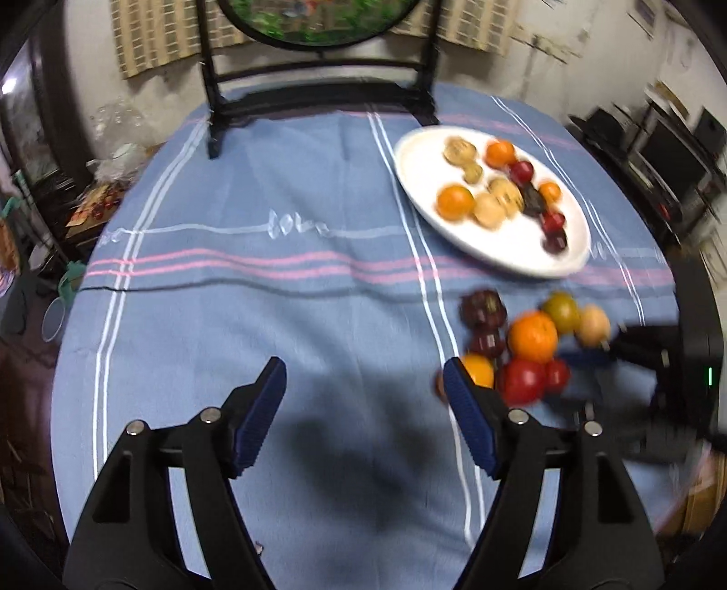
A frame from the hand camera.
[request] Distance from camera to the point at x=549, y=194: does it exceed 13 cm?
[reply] yep
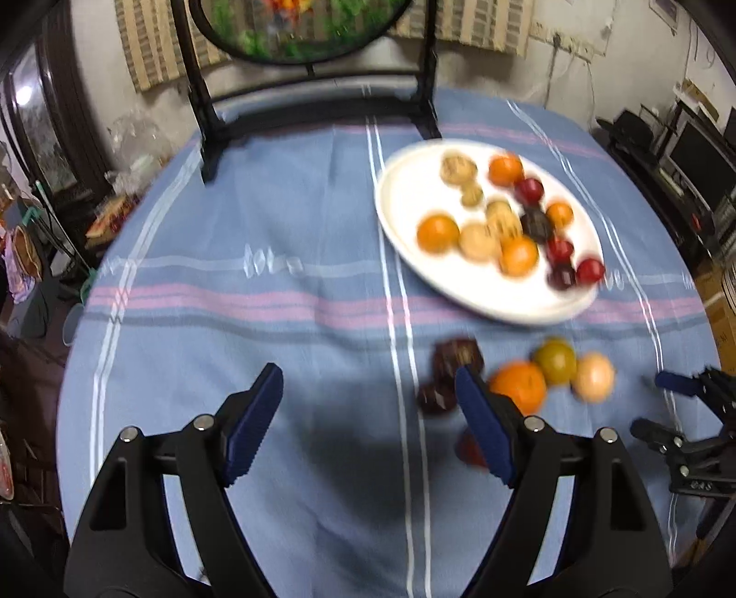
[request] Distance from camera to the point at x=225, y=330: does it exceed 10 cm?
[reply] yep
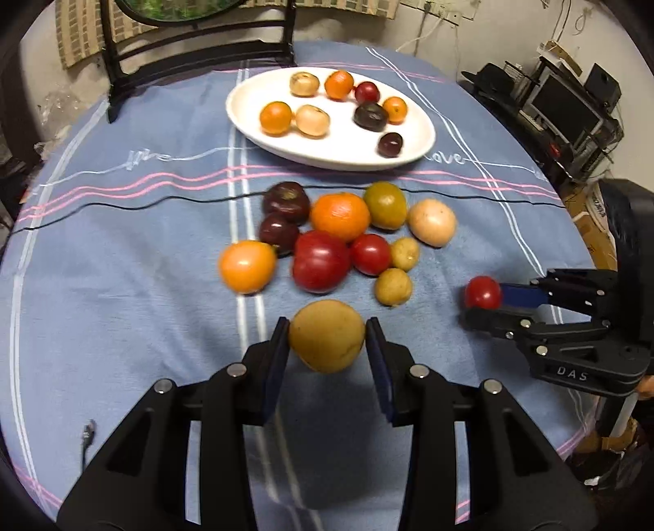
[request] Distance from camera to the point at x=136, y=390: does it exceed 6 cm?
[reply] yep
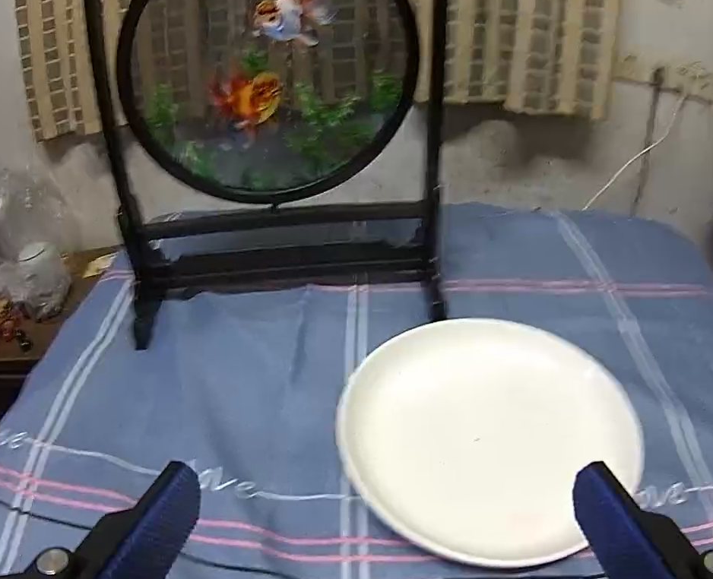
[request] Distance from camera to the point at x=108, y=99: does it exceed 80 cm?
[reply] nope
